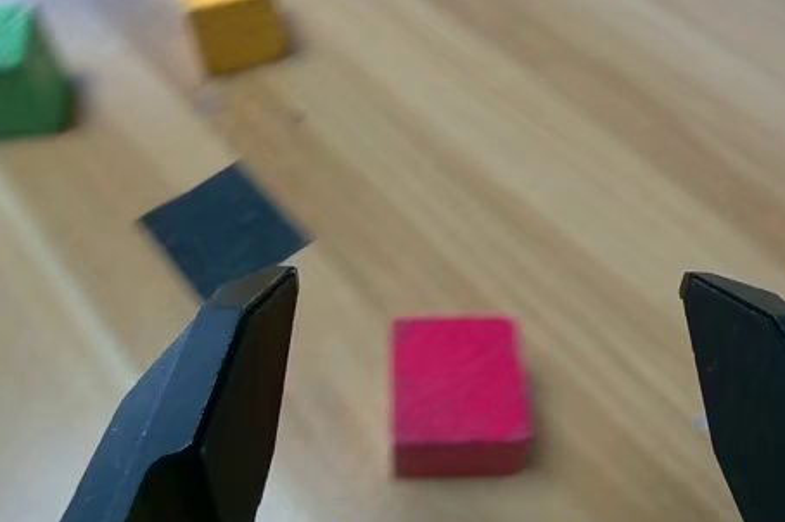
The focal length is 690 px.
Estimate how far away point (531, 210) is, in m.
0.282
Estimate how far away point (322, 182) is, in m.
0.287
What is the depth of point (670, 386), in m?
0.238
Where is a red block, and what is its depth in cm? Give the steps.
Position in the image: (460, 393)
Endpoints: (462, 317), (462, 476)
Apparent size = 476 - 317 = 159 px
True size: about 4.9 cm
Depth = focal length * true size / apparent size = 690 * 4.9 / 159 = 21.3 cm
